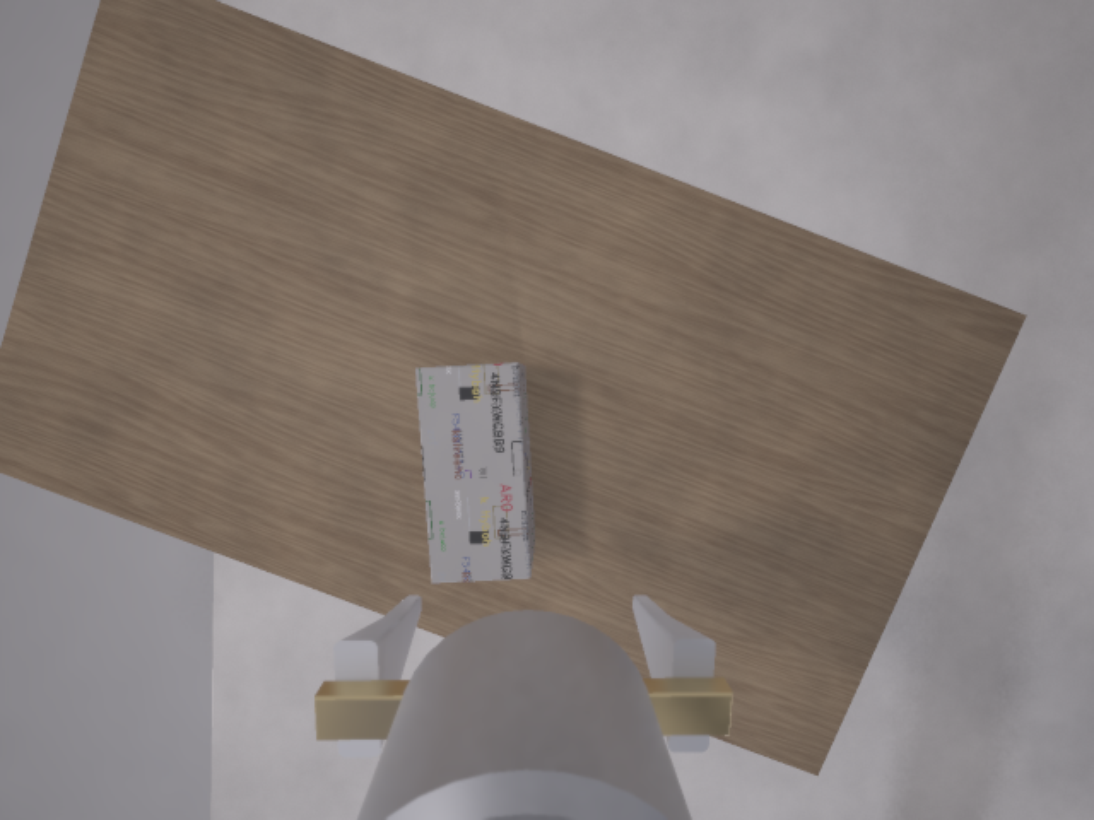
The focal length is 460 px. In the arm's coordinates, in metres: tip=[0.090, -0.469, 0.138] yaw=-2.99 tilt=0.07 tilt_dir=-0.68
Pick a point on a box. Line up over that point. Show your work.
Box: pixel (477, 472)
Going straight down, the gripper lands at: (539, 495)
Gap right in the picture ≈ -0.030 m
Gap up in the picture ≈ 0.027 m
Picture right, in the arm's axes = (cos(yaw), sin(yaw)) = (cos(-2.99), sin(-2.99)) = (-0.989, -0.151)
Picture up, in the arm's axes = (-sin(yaw), cos(yaw)) = (0.151, -0.989)
Move = gap right × picture right + gap up × picture up = -0.030 × (-0.989, -0.151) + 0.027 × (0.151, -0.989) = (0.034, -0.022) m
Target = tip + move = (0.090, -0.469) + (0.034, -0.022) = (0.124, -0.491) m
Length of the move = √(0.034² + (-0.022)²) = 0.040 m
Lined up before moving (within 0.02 m)? 0.040 ≥ 0.02, so no
